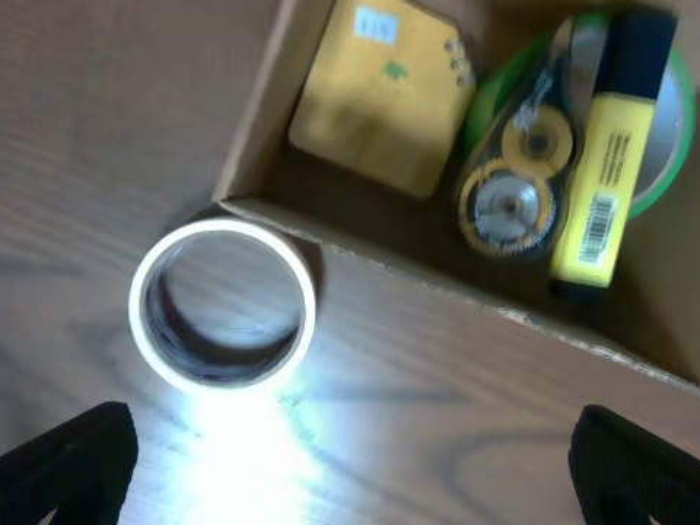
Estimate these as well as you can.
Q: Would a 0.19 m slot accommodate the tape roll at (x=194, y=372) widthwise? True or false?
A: True
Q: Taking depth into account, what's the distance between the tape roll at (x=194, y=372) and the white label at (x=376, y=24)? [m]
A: 0.195 m
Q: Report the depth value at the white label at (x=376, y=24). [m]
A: 0.226 m
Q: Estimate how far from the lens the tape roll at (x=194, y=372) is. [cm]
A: 24.3 cm
